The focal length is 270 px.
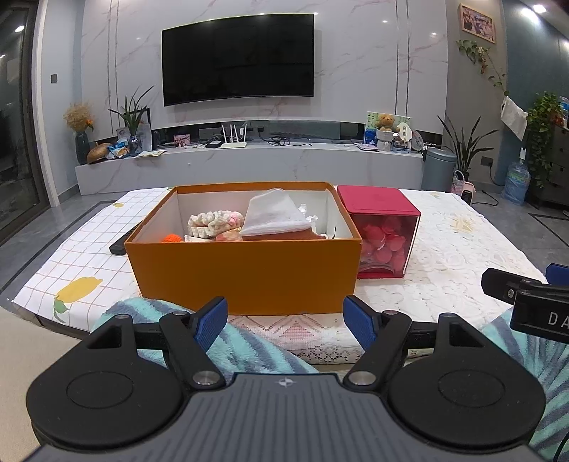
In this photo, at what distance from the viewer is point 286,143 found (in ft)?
6.177

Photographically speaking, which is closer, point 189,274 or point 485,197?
point 189,274

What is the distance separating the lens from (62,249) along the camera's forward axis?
0.460 meters

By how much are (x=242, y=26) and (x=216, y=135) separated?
904 mm

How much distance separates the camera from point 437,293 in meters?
0.371

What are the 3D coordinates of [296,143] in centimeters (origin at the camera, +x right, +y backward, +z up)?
(8.1, -189.0, 71.5)

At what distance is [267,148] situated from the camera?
1.786 m

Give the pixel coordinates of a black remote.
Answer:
[121, 243]

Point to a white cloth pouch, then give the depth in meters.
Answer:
(274, 213), 0.348 meters

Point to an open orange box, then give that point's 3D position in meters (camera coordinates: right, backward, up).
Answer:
[245,270], at (-0.045, -0.299, -0.035)

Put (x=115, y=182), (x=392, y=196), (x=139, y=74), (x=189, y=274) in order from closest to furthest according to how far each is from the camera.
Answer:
(x=189, y=274), (x=392, y=196), (x=139, y=74), (x=115, y=182)

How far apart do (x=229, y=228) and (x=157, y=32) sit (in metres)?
2.159

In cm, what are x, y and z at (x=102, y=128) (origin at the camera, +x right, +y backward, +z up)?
(-167.2, -185.3, 101.3)

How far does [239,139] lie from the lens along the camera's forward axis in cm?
192.9

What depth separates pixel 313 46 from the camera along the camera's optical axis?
151.4cm

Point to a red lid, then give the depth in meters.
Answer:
(380, 200), 0.391 meters

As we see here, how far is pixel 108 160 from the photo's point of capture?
1828 mm

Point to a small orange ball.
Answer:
(173,237)

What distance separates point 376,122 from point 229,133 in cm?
114.6

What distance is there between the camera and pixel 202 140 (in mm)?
1987

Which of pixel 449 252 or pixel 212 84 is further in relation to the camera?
pixel 212 84

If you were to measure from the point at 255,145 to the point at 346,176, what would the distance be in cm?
69.8
